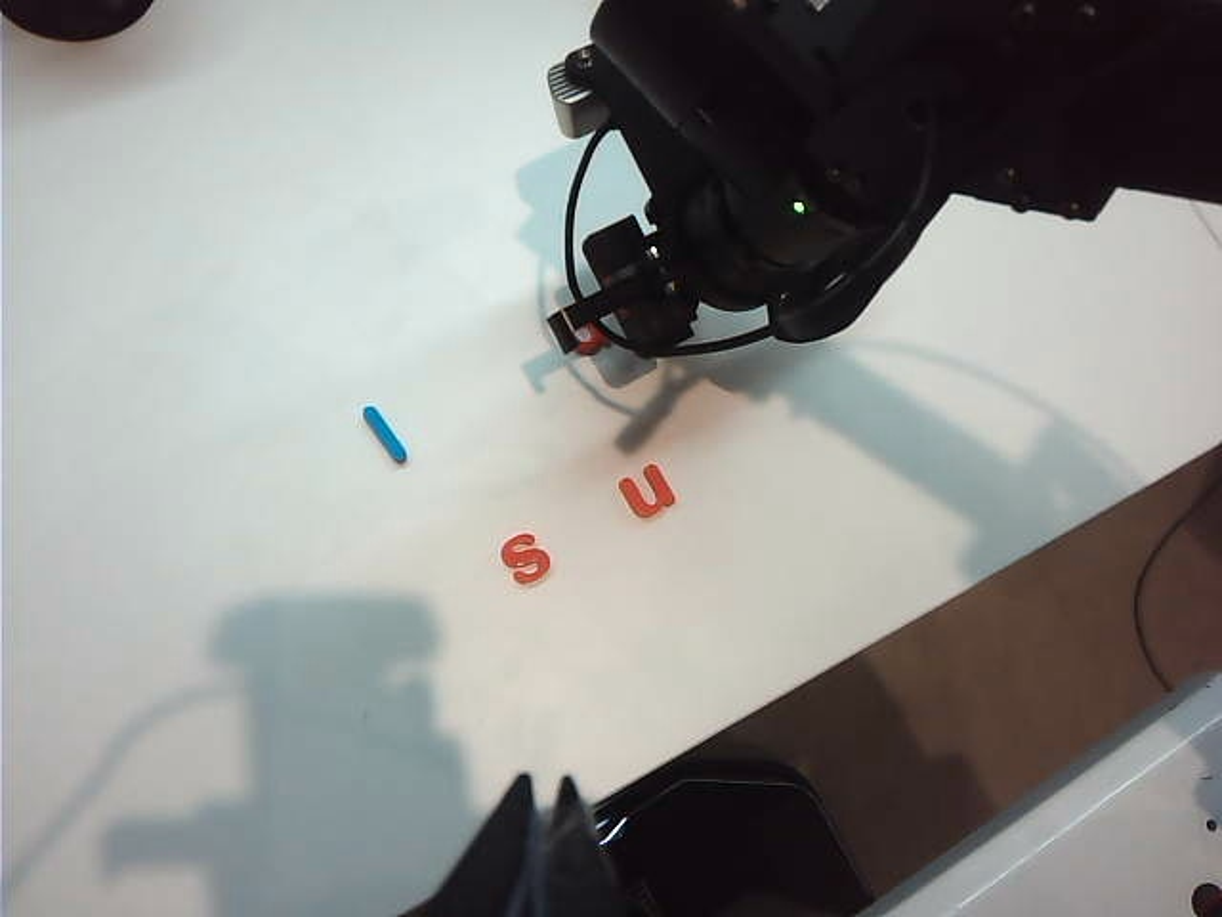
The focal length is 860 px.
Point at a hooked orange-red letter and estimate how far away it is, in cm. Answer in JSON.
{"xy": [524, 558], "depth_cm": 42.0}
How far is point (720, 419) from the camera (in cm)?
45.5
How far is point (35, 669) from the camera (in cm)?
37.4
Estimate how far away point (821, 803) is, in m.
1.07
